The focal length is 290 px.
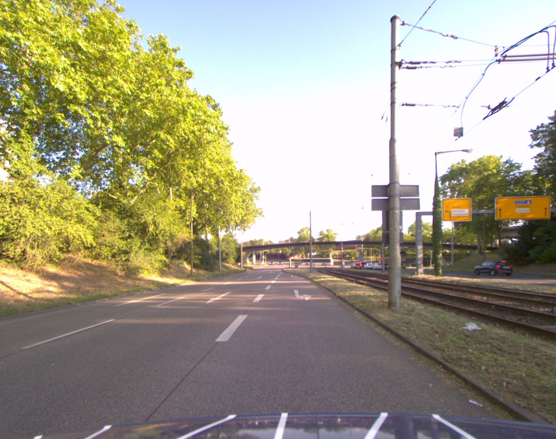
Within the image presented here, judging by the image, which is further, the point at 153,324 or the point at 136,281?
the point at 136,281

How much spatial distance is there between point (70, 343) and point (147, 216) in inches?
781

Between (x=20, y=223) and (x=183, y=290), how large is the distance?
8.89 meters

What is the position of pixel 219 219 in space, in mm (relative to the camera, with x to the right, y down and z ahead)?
(-9083, 256, 46009)

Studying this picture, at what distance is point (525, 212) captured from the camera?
83.7ft

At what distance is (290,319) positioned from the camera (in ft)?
27.1

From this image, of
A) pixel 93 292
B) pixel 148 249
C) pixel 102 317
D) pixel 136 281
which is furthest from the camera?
pixel 148 249

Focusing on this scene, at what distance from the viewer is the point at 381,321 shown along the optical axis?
6911 mm

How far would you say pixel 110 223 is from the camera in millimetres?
25635

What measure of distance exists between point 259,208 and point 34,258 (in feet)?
184

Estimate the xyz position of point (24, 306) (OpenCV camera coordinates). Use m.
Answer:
(-10.18, 3.51, 11.63)

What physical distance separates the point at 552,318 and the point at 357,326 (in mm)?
5618

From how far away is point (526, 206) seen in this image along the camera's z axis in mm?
25544

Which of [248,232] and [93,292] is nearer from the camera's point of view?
[93,292]

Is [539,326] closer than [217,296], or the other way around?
[539,326]

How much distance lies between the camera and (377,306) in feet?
30.2

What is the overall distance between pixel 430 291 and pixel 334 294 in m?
5.54

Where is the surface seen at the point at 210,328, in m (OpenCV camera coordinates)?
(-1.79, 2.88, 7.44)

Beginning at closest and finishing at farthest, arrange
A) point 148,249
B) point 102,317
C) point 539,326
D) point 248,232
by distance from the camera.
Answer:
1. point 539,326
2. point 102,317
3. point 148,249
4. point 248,232

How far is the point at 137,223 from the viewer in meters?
26.0

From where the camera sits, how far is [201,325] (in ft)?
26.2

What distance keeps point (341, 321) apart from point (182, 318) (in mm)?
4974

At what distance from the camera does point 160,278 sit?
88.8 ft
